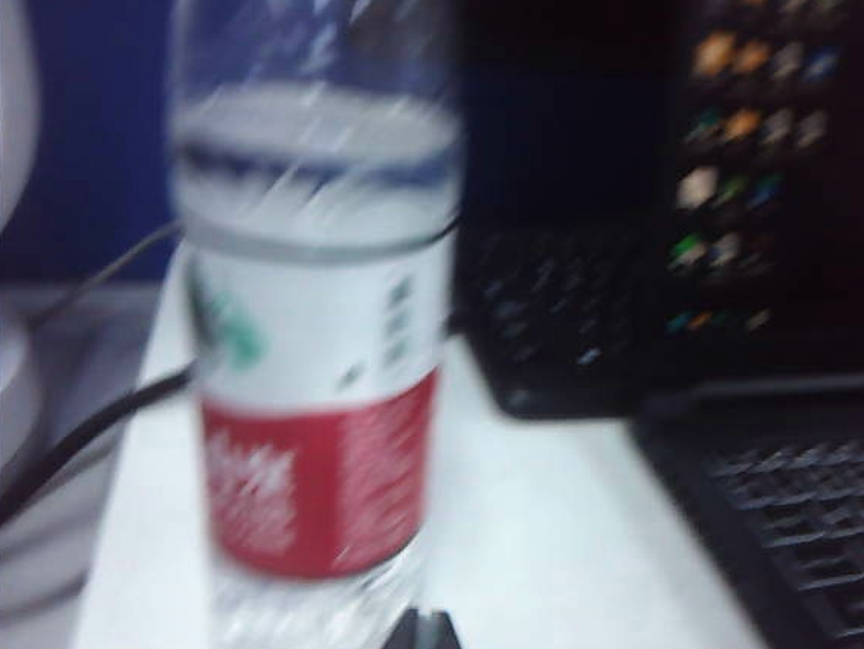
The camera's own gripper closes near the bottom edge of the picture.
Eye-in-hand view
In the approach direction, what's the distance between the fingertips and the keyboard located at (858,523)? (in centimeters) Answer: The keyboard located at (858,523): 12 centimeters.
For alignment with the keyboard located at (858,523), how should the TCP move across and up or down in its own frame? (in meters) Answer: The gripper should go 0.14 meters right and 0.10 meters down.
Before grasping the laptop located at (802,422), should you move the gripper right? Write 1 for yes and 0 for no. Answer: 1
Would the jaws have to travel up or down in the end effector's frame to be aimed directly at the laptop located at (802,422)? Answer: In the tool frame, the vertical direction toward the laptop located at (802,422) is down.
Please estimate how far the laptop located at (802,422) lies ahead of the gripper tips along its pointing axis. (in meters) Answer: 0.18 meters in the pointing direction.
